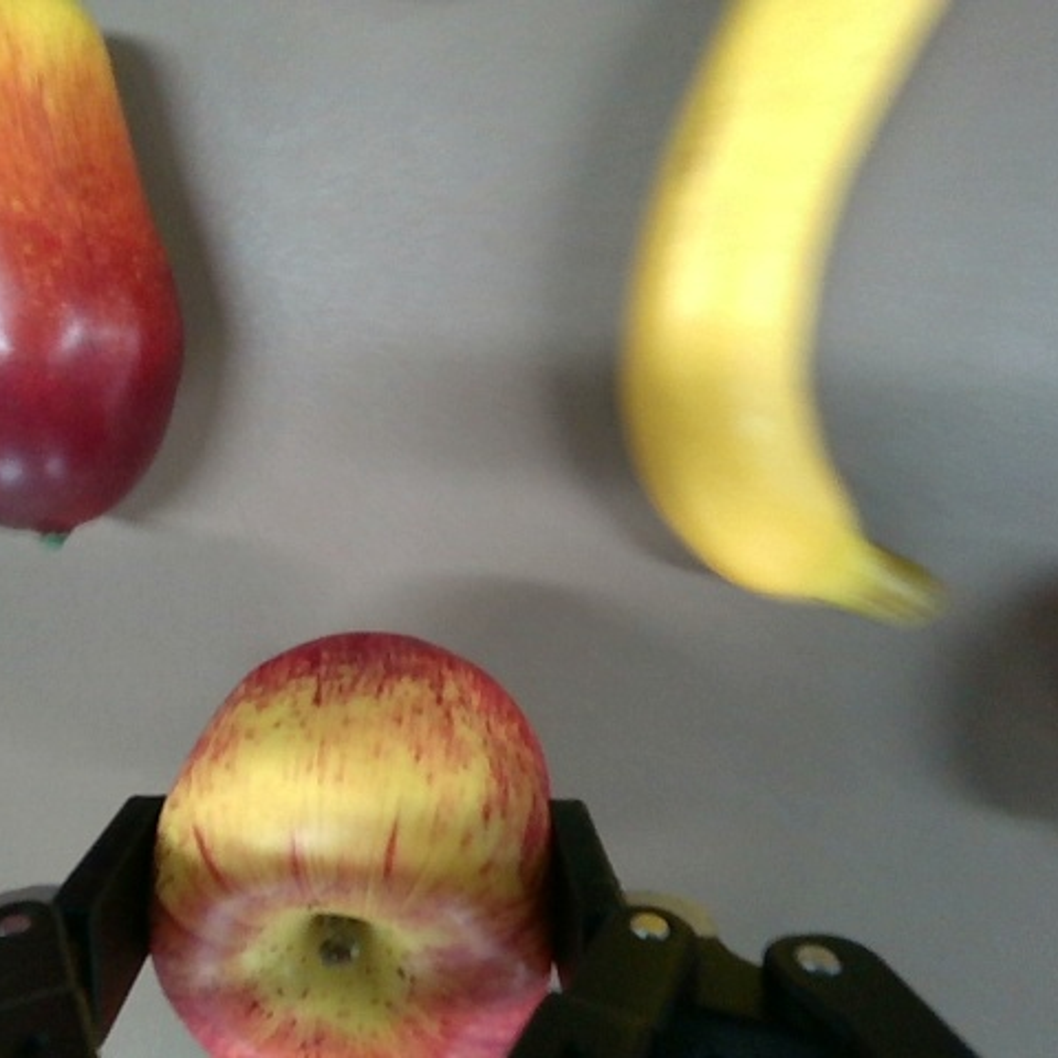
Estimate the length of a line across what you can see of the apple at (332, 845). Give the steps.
Actual size ≈ 6.2 cm
Opposite edges: (157, 845), (549, 845)
Size in pixels = 549 − 157 = 392 px
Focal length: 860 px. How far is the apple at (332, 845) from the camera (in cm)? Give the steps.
Distance = focal length × actual size / size in pixels = 860 × 6.2 / 392 = 13.6 cm
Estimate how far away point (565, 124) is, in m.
0.210
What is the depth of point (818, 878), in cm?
25.4
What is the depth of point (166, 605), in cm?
25.1
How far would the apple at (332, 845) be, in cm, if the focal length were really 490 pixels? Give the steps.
Distance = focal length × actual size / size in pixels = 490 × 6.2 / 392 = 7.8 cm
